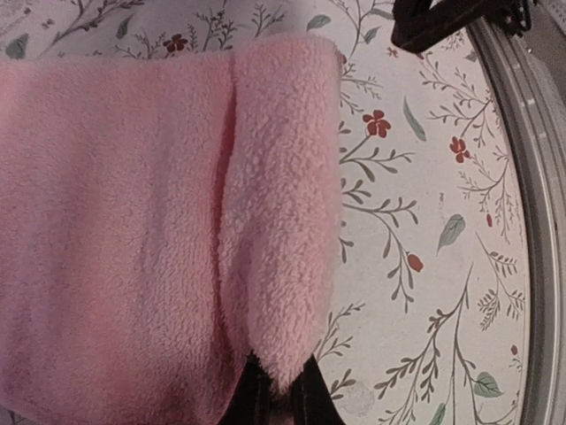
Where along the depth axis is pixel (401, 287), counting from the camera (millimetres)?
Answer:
It's roughly 134 mm from the lens.
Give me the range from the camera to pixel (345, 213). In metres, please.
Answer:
That's 0.138 m.
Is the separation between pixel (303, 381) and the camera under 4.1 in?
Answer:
yes
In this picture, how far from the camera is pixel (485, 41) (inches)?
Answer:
9.1 in, roughly.
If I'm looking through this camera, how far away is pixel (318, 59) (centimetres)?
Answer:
Looks like 9.9 cm.
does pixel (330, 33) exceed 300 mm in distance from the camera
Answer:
no
